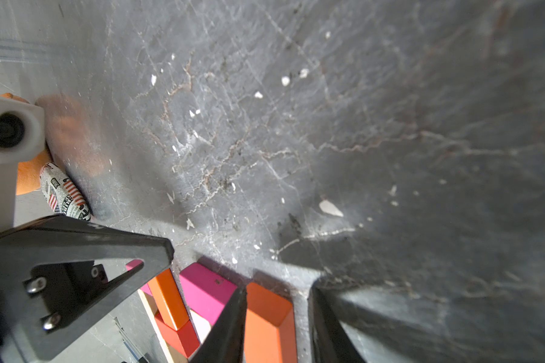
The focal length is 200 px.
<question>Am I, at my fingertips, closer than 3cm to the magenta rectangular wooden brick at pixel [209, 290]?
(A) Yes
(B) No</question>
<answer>(B)</answer>
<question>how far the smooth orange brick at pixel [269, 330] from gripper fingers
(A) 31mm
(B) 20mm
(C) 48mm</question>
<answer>(B)</answer>
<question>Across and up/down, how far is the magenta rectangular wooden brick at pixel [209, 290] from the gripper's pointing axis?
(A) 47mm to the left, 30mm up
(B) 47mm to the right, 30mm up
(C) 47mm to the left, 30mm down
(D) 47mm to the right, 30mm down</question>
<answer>(C)</answer>
